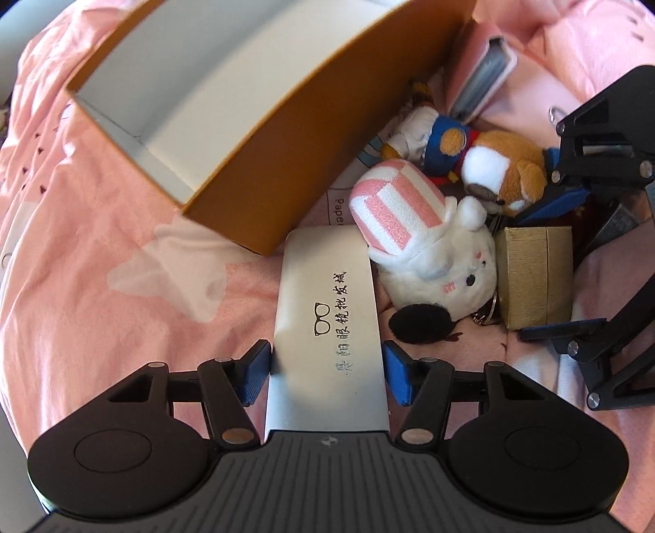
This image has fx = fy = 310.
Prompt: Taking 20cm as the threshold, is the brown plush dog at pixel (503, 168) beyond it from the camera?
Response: No.

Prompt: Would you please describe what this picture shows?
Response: A black gripper holds a white case with printed writing over pink fabric, near an open orange-brown box, plush toys and a small gold-brown box.

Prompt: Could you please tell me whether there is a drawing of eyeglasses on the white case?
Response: Yes, a small pair of eyeglasses is drawn on the white case.

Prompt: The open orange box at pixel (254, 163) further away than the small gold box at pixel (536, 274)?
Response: No.

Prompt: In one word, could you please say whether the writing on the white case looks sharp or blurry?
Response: Sharp

